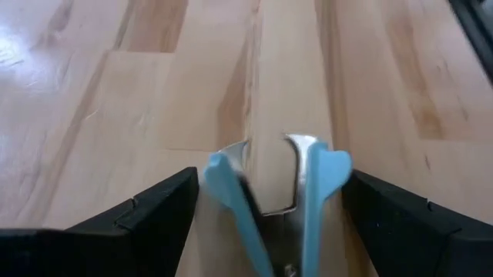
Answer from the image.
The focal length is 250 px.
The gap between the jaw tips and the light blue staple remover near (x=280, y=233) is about 2.6 cm.
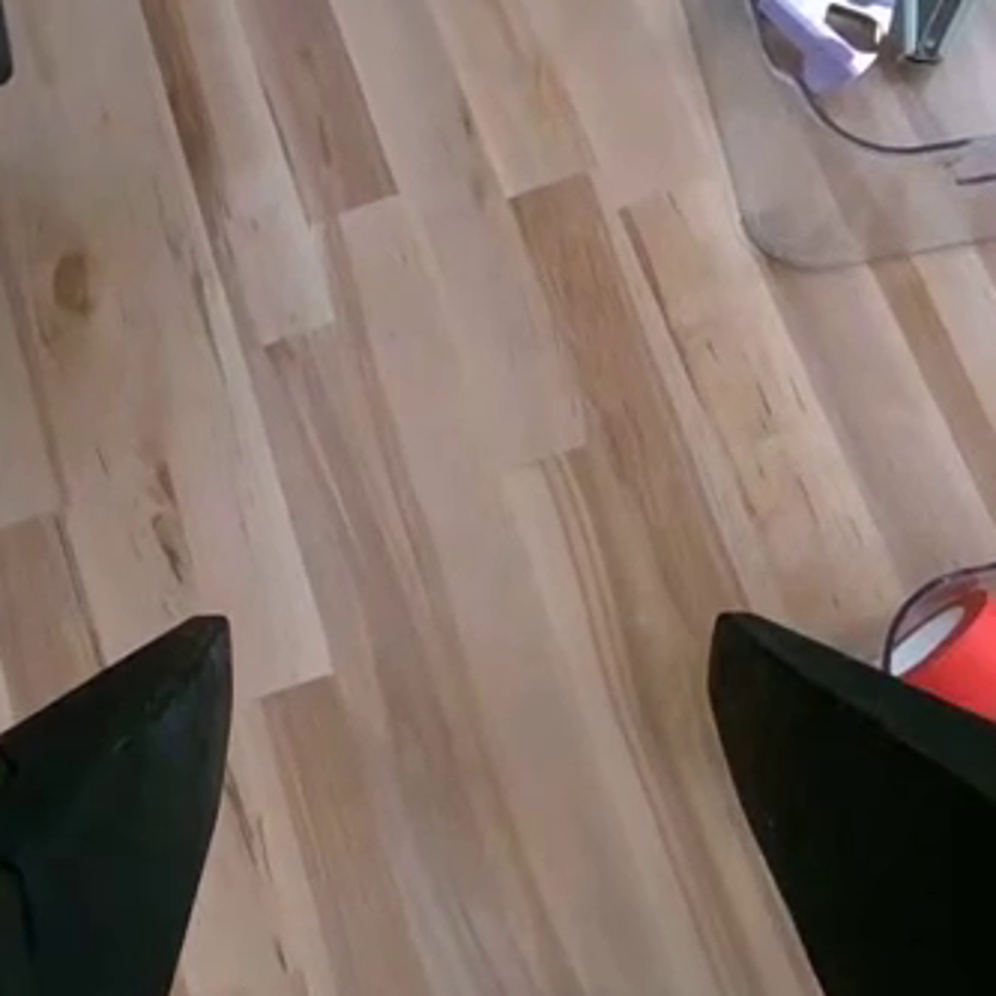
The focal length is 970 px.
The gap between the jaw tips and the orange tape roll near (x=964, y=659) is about 27.0 cm.
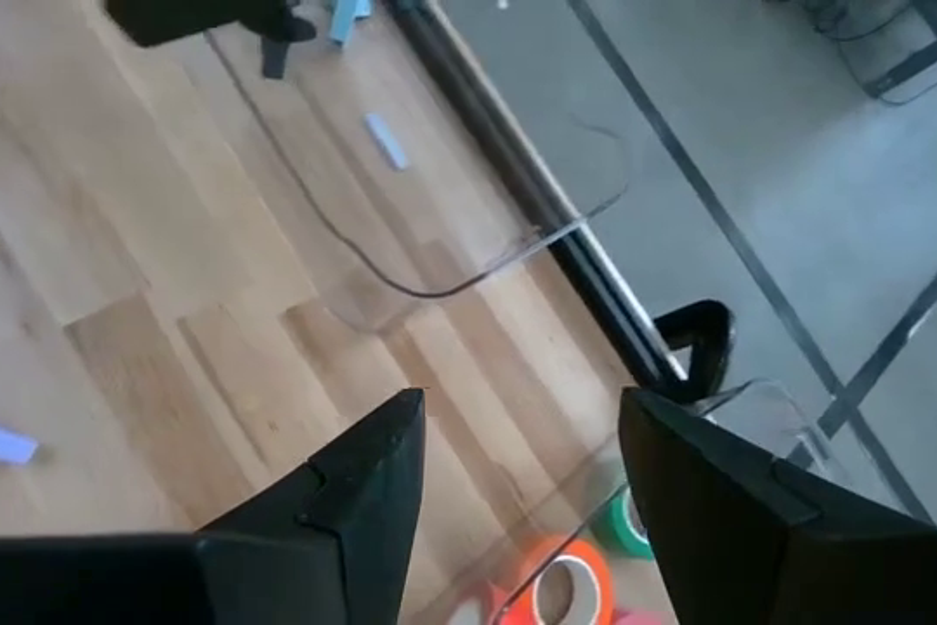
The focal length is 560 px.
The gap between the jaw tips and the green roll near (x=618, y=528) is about 25.9 cm.
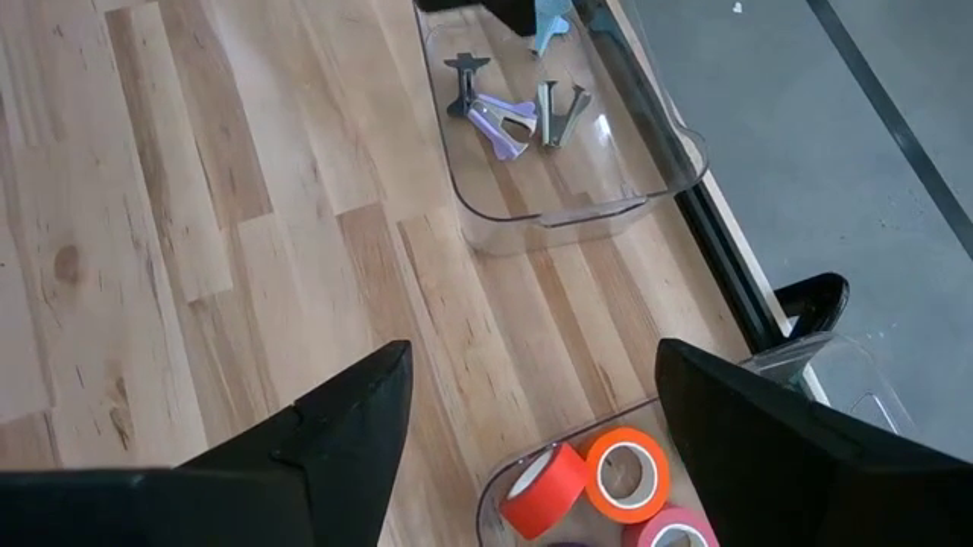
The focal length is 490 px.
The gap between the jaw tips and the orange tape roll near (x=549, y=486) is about 22.3 cm.
